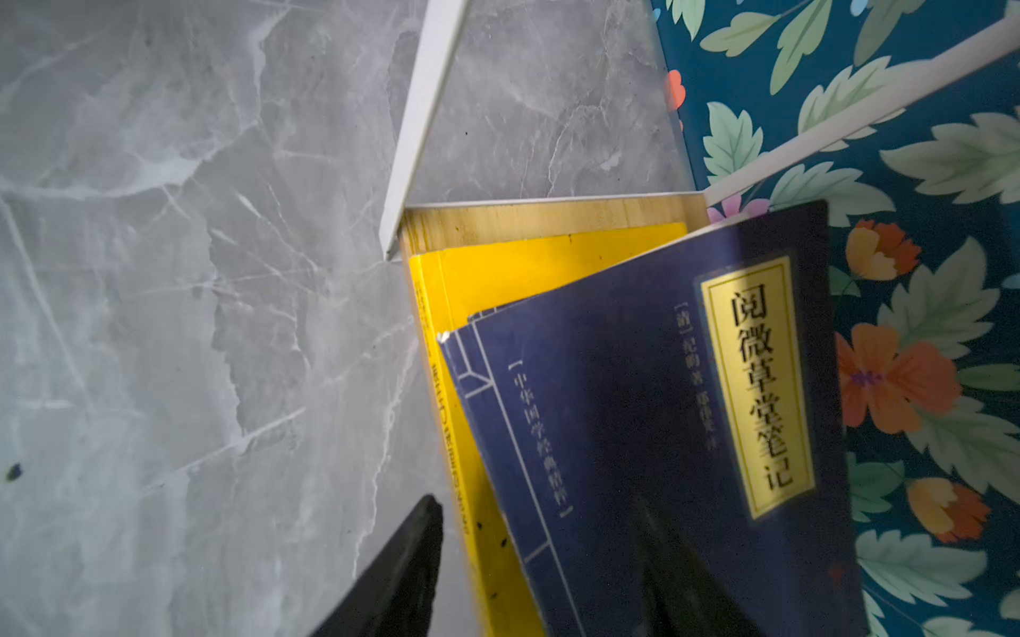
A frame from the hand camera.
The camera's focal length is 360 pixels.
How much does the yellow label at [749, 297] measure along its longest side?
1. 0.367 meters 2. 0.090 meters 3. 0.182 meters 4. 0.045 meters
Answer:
2. 0.090 meters
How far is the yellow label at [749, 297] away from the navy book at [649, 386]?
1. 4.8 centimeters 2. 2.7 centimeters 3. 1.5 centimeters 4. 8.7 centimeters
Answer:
1. 4.8 centimeters
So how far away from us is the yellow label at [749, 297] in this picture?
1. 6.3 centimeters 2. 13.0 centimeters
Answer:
2. 13.0 centimeters
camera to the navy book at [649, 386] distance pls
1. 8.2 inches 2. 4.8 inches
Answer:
2. 4.8 inches
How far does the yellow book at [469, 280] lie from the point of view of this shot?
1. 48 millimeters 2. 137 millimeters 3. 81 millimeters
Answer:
2. 137 millimeters
